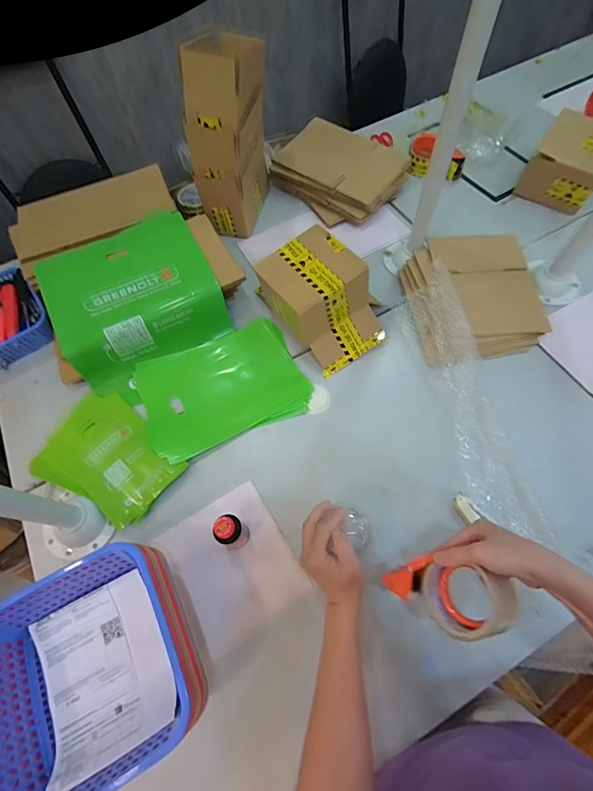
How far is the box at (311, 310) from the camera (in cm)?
70.8
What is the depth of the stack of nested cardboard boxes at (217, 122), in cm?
78.0
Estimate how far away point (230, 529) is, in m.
0.54
